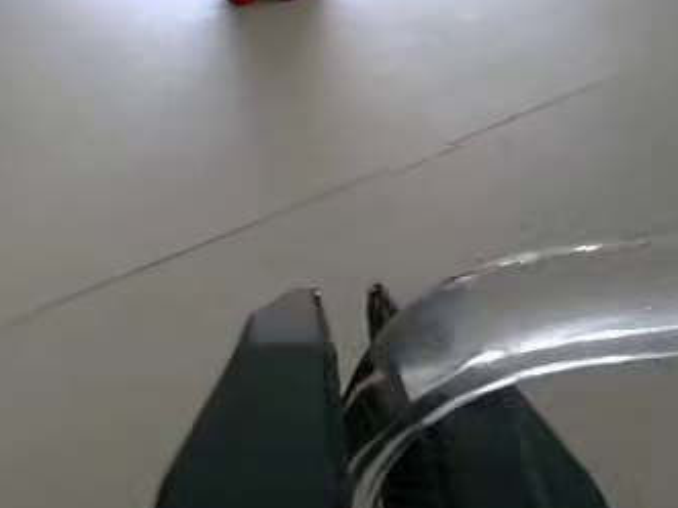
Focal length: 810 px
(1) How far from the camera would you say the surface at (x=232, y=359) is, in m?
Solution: 0.077m
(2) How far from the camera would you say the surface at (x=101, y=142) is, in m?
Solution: 0.287m
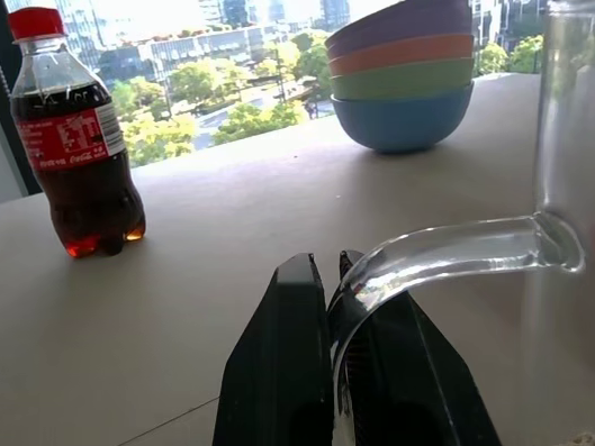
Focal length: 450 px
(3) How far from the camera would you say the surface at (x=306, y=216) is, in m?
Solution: 0.316m
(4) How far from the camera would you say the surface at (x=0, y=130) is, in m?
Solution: 0.809m
